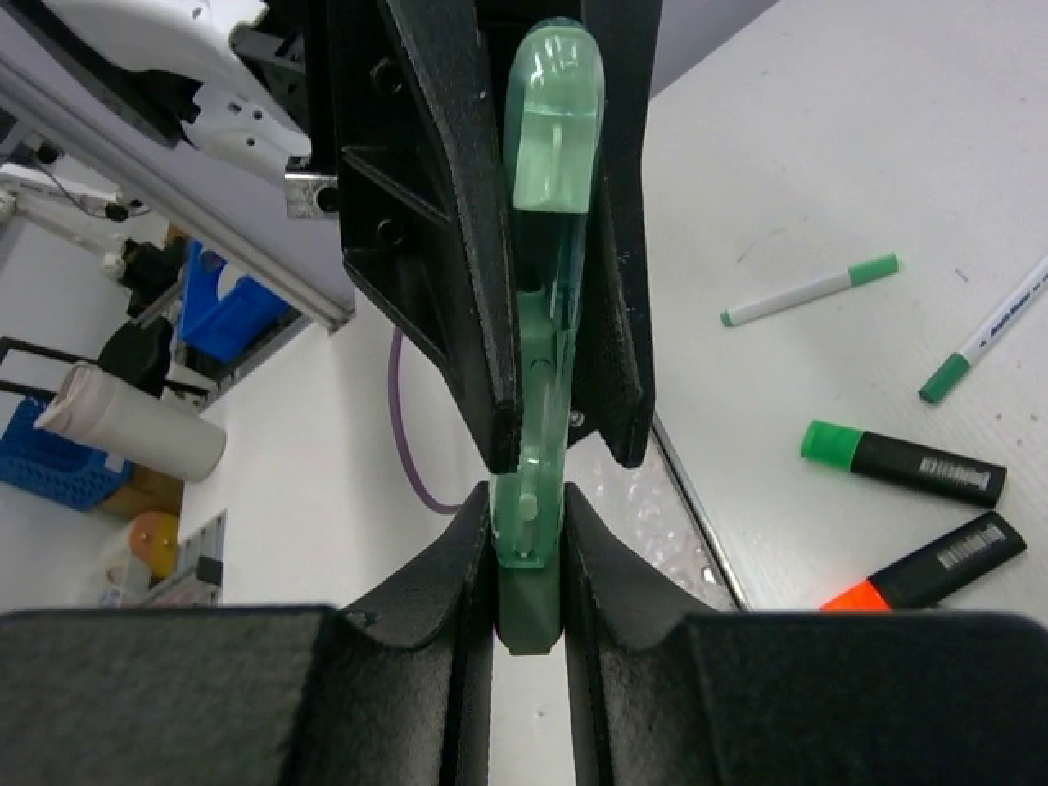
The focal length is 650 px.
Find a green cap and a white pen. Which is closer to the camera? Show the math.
Green cap: at (827, 442), depth: about 39.0 cm
White pen: at (860, 274), depth: about 43.7 cm
Compare the depths: 39.0 < 43.7
Closer: green cap
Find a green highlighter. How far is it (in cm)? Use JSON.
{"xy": [554, 97], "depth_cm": 8.6}
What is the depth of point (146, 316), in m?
1.37
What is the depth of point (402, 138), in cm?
12.9
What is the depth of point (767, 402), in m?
0.44
